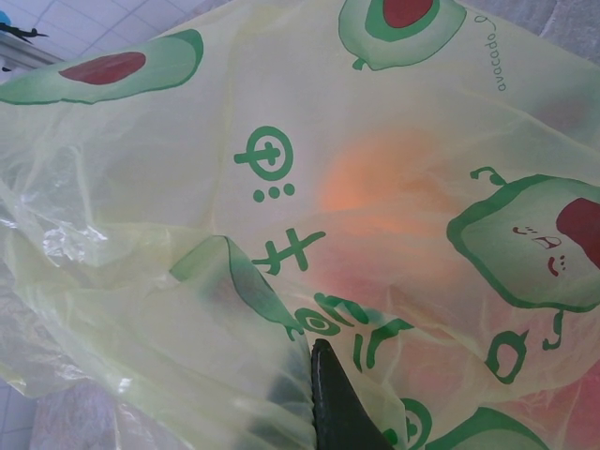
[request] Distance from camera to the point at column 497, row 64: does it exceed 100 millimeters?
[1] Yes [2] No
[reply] 1
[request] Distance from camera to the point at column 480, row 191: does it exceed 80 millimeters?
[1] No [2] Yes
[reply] 2
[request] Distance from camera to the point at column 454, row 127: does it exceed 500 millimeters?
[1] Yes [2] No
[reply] 2
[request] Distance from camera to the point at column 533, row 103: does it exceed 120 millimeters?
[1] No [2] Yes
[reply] 2
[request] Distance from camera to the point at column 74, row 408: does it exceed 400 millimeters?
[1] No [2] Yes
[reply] 2
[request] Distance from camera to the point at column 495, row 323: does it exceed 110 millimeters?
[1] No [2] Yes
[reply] 2
